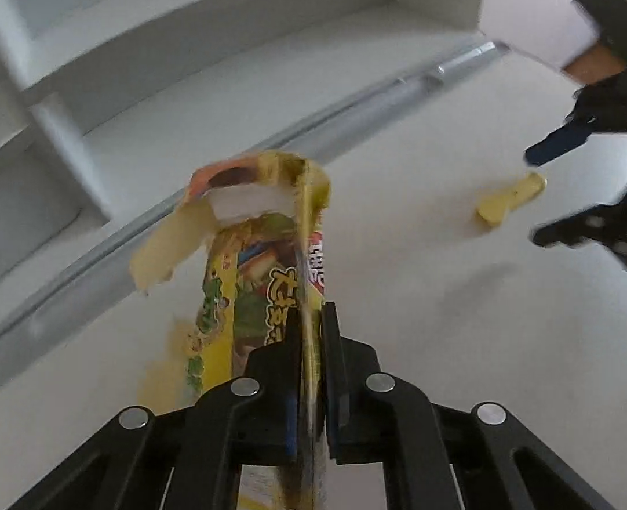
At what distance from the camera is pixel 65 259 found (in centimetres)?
22.2

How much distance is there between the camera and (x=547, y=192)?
23.1 cm

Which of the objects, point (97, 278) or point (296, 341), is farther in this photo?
point (97, 278)

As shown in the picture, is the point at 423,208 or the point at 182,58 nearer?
the point at 423,208

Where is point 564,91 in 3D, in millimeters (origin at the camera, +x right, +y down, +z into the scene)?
(295, -182, 305)

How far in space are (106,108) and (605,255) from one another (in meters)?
0.471

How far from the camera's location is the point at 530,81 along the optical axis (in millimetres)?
314

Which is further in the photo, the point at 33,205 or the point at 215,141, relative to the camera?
the point at 215,141

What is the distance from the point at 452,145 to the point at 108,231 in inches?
10.83

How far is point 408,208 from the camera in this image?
0.230 metres

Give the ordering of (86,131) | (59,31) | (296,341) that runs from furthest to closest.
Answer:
(86,131)
(59,31)
(296,341)

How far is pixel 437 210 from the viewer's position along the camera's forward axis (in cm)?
22.9

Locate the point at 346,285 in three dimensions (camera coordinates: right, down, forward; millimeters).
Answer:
(19, 17, 205)

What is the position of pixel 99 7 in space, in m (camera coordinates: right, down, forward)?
(-0.181, -0.204, 0.204)

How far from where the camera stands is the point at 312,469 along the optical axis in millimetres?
81

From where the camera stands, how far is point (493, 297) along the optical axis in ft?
0.634

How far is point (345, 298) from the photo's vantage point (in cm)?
20.0

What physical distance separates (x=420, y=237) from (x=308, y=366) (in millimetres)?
151

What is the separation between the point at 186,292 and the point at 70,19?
26.1cm

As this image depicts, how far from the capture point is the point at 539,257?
20.3 cm

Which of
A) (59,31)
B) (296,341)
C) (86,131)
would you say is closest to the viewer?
(296,341)

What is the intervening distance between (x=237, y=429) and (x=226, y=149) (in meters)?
0.241

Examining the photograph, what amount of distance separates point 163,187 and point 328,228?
0.132 meters
